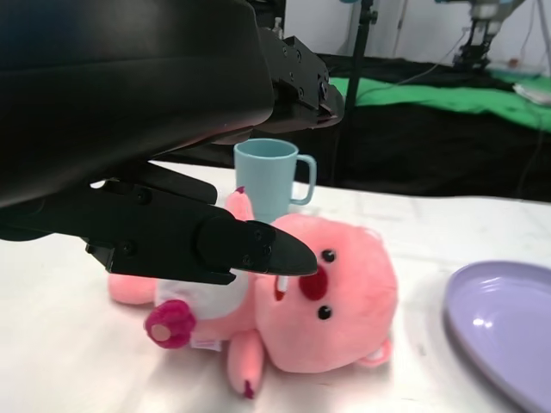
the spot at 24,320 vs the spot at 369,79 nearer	The spot at 24,320
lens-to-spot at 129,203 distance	8.7 centimetres
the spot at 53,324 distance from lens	28.0 centimetres
